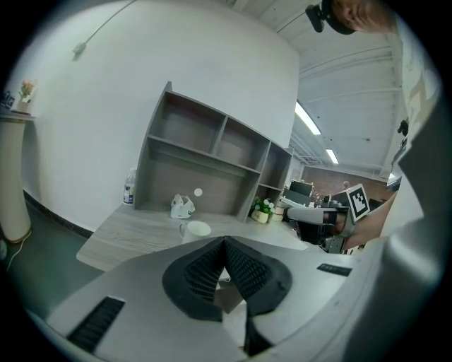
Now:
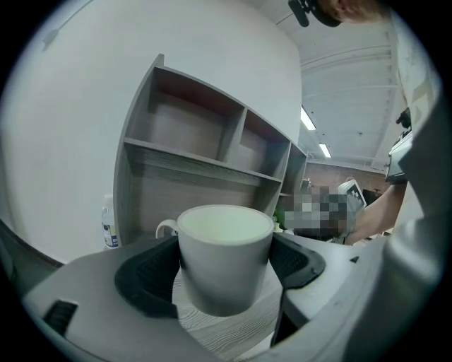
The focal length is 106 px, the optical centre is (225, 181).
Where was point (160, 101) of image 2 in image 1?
[170, 111]
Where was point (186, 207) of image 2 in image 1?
[184, 185]
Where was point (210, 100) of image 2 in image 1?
[203, 111]
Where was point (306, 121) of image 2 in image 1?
[311, 126]
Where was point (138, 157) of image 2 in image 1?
[155, 147]
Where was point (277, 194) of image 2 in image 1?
[256, 183]
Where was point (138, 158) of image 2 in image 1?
[155, 148]
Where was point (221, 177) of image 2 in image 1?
[211, 166]
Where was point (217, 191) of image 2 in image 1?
[208, 176]
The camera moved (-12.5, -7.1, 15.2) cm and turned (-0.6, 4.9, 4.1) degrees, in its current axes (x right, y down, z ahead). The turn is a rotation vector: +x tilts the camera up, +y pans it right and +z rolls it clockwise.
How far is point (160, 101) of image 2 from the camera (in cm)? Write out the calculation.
In image 1: (170, 111)
Lens distortion: too large to triangulate
Depth: about 29.4 cm
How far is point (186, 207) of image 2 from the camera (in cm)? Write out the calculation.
In image 1: (184, 185)
Lens distortion: small
Corrected for the turn = (184, 185) rotated by (0.6, -4.9, -4.1) degrees = (174, 187)
Parallax in y = 187 - 207 = -20 px
Pixels from centre = 187 - 181 = 6 px
Depth = (focal length * move down - pixels from centre * move ahead) / parallax = (106 * (-7.1) - 6 * 15.2) / (-20) = (-752.6 - 91.2) / (-20) = -843.8 / (-20) = 42.2 cm
